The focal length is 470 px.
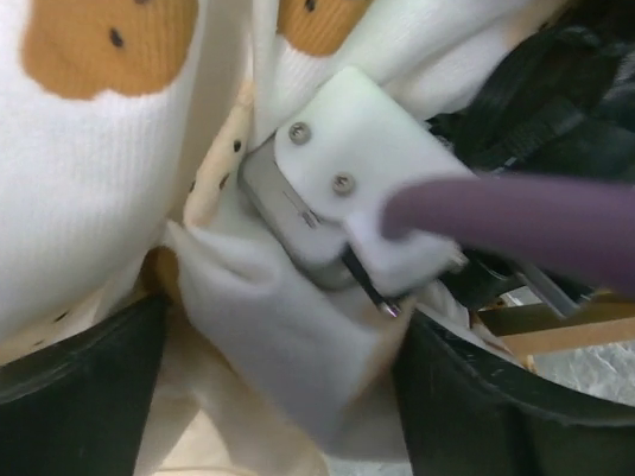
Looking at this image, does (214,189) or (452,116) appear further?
(452,116)

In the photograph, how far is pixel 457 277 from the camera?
148 mm

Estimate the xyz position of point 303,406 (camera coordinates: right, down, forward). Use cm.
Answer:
(-0.4, 4.5, 12.4)

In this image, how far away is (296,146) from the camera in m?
0.113

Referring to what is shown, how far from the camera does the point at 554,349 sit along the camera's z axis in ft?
0.612

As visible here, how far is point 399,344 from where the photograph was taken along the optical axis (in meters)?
0.125

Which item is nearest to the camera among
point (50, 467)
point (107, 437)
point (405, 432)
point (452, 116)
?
point (50, 467)

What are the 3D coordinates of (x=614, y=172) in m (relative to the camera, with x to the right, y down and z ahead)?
(0.084, -0.018, 0.135)

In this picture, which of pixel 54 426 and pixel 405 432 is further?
pixel 405 432

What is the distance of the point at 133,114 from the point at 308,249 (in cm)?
4.7

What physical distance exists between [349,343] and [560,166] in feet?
0.266

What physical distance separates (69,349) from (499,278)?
0.119m

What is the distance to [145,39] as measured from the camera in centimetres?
8.2

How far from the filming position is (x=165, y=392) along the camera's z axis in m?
0.146

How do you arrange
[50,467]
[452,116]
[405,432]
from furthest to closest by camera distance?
[452,116]
[405,432]
[50,467]

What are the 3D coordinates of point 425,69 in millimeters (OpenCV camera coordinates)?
(28, -43, 122)

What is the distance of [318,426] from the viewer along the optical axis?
12.6 centimetres

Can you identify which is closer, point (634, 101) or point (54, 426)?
point (54, 426)

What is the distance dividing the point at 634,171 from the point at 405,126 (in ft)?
0.248

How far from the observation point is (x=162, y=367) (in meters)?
0.143

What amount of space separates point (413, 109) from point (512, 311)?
11.7 centimetres

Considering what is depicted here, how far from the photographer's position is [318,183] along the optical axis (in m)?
0.110

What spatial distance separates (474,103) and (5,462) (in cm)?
13.6
